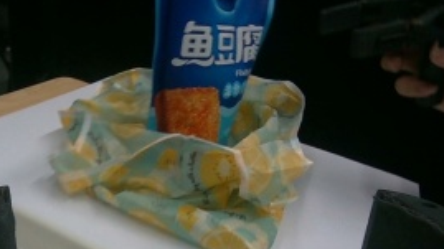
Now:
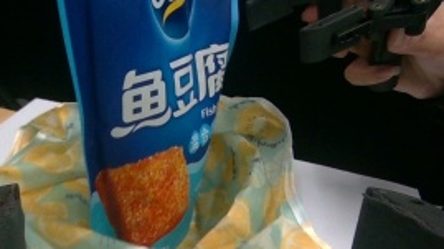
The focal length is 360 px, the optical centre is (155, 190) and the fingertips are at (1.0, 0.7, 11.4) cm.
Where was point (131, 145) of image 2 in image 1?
[183, 75]
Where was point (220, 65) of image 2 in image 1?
[254, 40]
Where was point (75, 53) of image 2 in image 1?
[160, 2]
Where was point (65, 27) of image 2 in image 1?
out of view
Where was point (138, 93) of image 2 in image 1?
[193, 38]
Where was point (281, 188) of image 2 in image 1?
[287, 135]
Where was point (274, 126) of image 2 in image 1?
[293, 100]
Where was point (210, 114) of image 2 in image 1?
[242, 75]
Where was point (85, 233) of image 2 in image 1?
[141, 129]
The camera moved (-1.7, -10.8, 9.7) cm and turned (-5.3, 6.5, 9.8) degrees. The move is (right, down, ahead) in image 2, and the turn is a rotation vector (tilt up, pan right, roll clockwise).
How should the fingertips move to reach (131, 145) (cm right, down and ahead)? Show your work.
Match in image 1: (183, 75)
Lens distortion: small
Without the rotation = (183, 75) rotated by (5.3, -6.5, -9.8) degrees = (119, 37)
Disparity in y = 37 − 145 = -108 px
Pixels from centre = 37 − 190 = -153 px
Depth = (focal length × move down − pixels from centre × move ahead) ÷ disparity = (360 × (-10.8) − (-153) × 9.7) ÷ (-108) = (-3888 − (-1484.1)) ÷ (-108) = -2403.9 ÷ (-108) = 22.3 cm
Right of the camera = (x − centre x) × depth ÷ focal length = (131 − 155) × 22.3 ÷ 360 = -1.5 cm
Down from the camera = (y − centre y) × depth ÷ focal length = (145 − 190) × 22.3 ÷ 360 = -2.8 cm
From the fingertips = (right, down, depth) − fingertips = (-1.5, -2.8, 22.3) − (1.0, 0.7, 11.4) = (-2.5, -3.5, 10.9) cm
Between the fingers? no
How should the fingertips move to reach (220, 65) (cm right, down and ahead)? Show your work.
Match in image 1: (254, 40)
Lens distortion: small
Without the rotation = (254, 40) rotated by (5.3, -6.5, -9.8) degrees = (185, -9)
Disparity in y = -9 − 65 = -74 px
Pixels from centre = -9 − 190 = -199 px
Depth = (focal length × move down − pixels from centre × move ahead) ÷ disparity = (360 × (-10.8) − (-199) × 9.7) ÷ (-74) = (-3888 − (-1930.3)) ÷ (-74) = -1957.7 ÷ (-74) = 26.5 cm
Right of the camera = (x − centre x) × depth ÷ focal length = (220 − 155) × 26.5 ÷ 360 = 4.8 cm
Down from the camera = (y − centre y) × depth ÷ focal length = (65 − 190) × 26.5 ÷ 360 = -9.2 cm
From the fingertips = (right, down, depth) − fingertips = (4.8, -9.2, 26.5) − (1.0, 0.7, 11.4) = (3.8, -9.9, 15.1) cm
Between the fingers? no
